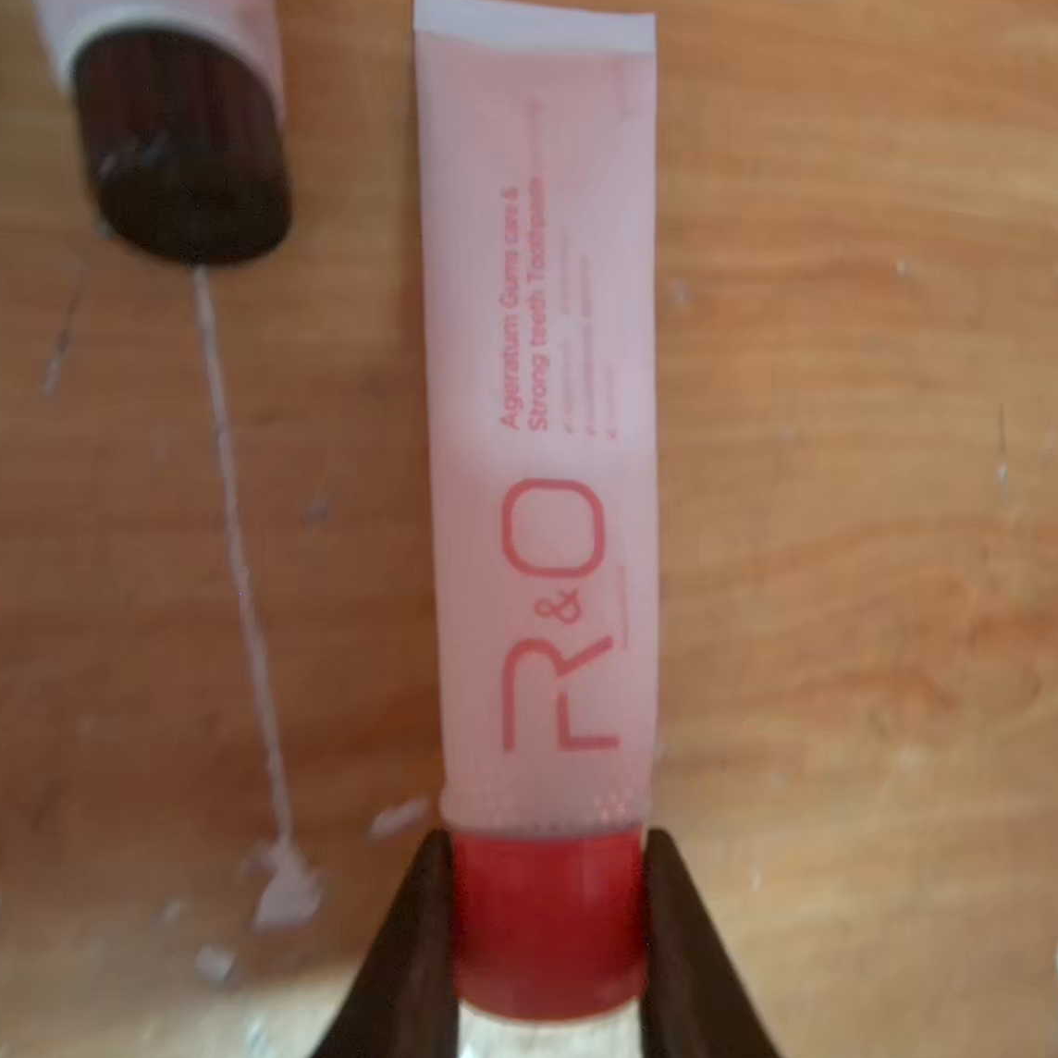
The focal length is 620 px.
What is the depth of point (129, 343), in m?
0.105
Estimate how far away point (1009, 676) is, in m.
0.143
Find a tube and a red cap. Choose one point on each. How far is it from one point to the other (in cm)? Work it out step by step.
Tube: pixel (161, 45), depth ≈ 8.6 cm
Red cap: pixel (549, 901), depth ≈ 7.9 cm
Difference across the image ≈ 11.9 cm
Depth difference = 8.6 − 7.9 = 0.7 cm
Distance = √(difference across the image² + depth difference²) = √(11.9² + 0.7²) = 11.9 cm
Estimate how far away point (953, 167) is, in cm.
15.3
